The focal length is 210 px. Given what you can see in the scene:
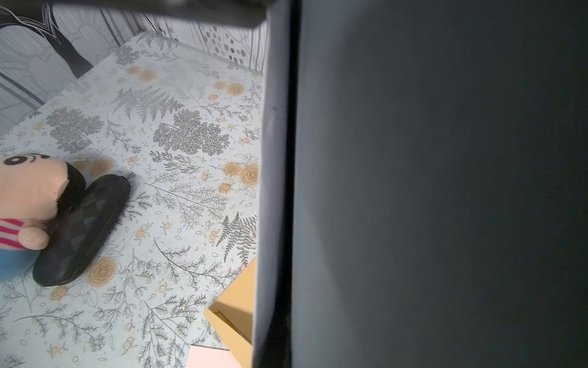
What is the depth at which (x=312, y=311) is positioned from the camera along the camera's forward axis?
61 millimetres

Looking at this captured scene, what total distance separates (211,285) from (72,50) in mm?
623

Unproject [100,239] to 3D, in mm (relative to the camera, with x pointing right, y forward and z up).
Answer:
(-291, 313, -78)

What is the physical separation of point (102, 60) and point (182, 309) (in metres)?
0.639

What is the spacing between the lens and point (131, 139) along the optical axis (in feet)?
1.350

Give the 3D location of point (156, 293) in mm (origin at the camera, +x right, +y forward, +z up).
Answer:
(-198, 301, -149)

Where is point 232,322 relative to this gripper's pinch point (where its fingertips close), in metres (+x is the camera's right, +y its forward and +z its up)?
(-0.082, 0.190, -0.128)

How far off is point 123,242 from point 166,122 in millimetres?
233

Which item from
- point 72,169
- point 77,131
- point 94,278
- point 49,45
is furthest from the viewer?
point 49,45

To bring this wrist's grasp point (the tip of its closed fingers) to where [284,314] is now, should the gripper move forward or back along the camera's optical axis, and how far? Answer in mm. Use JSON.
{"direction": "back", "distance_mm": 21}

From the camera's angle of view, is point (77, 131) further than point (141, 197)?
Yes

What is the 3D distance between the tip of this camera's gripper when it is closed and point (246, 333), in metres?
0.237

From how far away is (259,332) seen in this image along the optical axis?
0.216ft

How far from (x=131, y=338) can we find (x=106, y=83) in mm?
501

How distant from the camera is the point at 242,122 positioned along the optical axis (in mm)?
444

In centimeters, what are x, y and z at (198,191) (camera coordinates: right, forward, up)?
(-16.6, 37.2, -1.2)

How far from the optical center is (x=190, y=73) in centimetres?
50.1

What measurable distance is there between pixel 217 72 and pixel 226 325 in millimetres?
499

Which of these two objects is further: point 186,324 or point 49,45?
point 49,45

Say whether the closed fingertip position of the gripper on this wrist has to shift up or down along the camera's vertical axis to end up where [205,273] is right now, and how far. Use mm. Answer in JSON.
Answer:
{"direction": "down", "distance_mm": 77}

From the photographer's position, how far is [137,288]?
302 millimetres

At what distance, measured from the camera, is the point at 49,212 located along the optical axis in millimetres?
302

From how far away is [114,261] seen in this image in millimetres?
316

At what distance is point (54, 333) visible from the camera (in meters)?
0.274

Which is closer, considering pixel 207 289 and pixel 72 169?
pixel 207 289

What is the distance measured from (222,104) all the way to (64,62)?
39.4 centimetres

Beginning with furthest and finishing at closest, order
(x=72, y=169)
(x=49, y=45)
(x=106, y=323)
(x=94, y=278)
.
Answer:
(x=49, y=45), (x=72, y=169), (x=94, y=278), (x=106, y=323)
